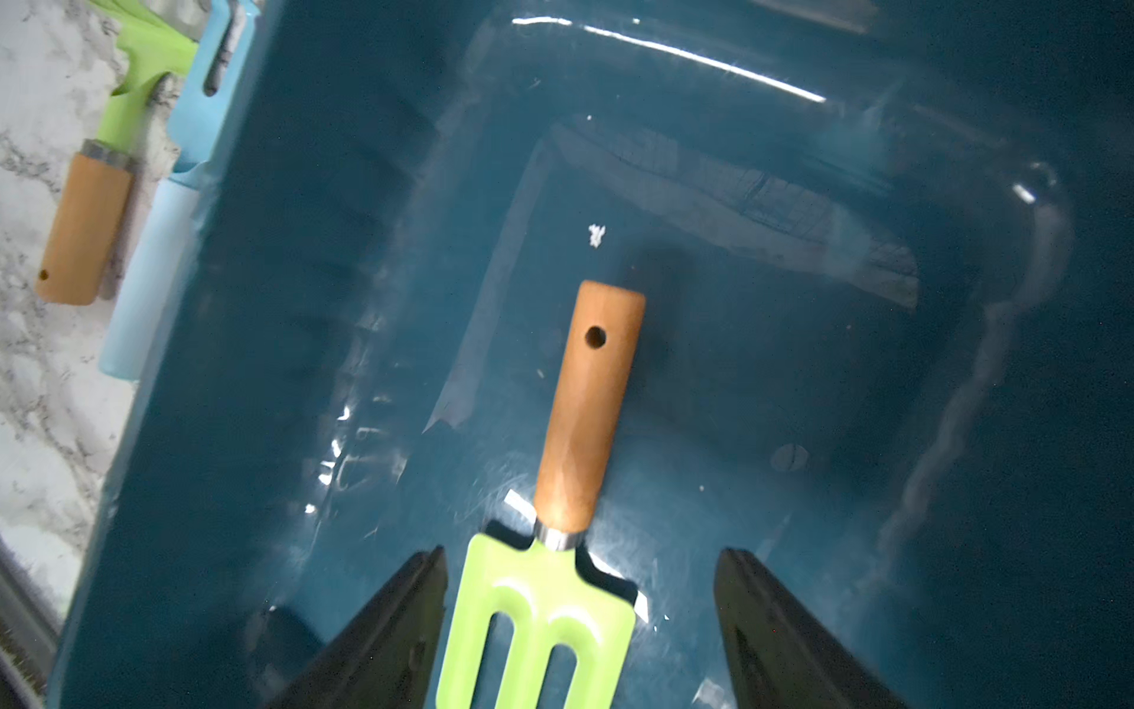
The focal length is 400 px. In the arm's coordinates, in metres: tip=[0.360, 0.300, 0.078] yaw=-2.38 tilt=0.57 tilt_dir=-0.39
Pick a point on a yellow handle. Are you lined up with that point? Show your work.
Yellow handle: at (608, 308)
Going straight down, the gripper lands at: (611, 499)
Error right in the picture: about 0.004 m
Error up in the picture: about 0.065 m
Picture right, in the arm's axes = (cos(yaw), sin(yaw)) = (cos(-2.38), sin(-2.38)) = (-0.724, -0.690)
Picture up, in the arm's axes = (-sin(yaw), cos(yaw)) = (0.690, -0.724)
Move = error right * picture right + error up * picture up = 0.004 * (-0.724, -0.690) + 0.065 * (0.690, -0.724) = (0.042, -0.050) m
Target = tip + move = (0.360, 0.300) + (0.042, -0.050) = (0.402, 0.250) m
Distance to move = sqrt(0.042^2 + (-0.050)^2) = 0.065 m
Lined up (within 0.02 m)? 0.065 >= 0.02, so no
